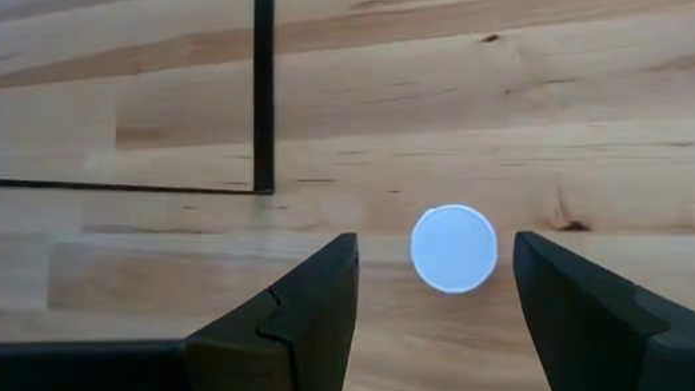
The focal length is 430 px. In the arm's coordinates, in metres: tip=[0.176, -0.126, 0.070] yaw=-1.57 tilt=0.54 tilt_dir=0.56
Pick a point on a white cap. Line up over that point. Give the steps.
White cap: at (454, 239)
Spot straight below the gripper: (458, 244)
Offset right in the picture ≈ -0.002 m
Offset up in the picture ≈ 0.002 m
Picture right, in the arm's axes = (cos(yaw), sin(yaw)) = (cos(-1.57), sin(-1.57)) = (0.001, -1.000)
Picture up, in the arm's axes = (-sin(yaw), cos(yaw)) = (1.000, 0.001)
Move = offset right · picture right + offset up · picture up = -0.002 · (0.001, -1.000) + 0.002 · (1.000, 0.001) = (0.002, 0.002) m
Target = tip + move = (0.176, -0.126) + (0.002, 0.002) = (0.178, -0.124) m
Length of the move = √(0.002² + 0.002²) = 0.003 m
Lined up before the move (within 0.02 m)? 0.003 < 0.02, so yes
